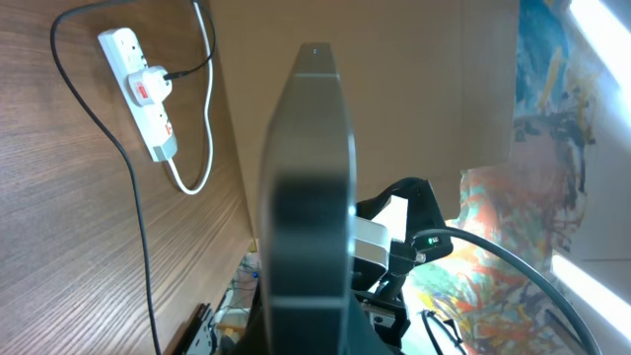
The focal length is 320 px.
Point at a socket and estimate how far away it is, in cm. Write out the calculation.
Pixel: (119, 40)
Endpoints: (114, 29), (169, 158)
Span in the image = √((169 - 114)² + (158 - 29)²) = 140 px
Actual span ≈ 20.3 cm
Depth = focal length · actual span / span in the image = 320 · 20.3 / 140 = 46.4 cm
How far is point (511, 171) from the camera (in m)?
2.45
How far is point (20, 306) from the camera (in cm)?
30.3
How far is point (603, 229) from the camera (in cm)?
245.0
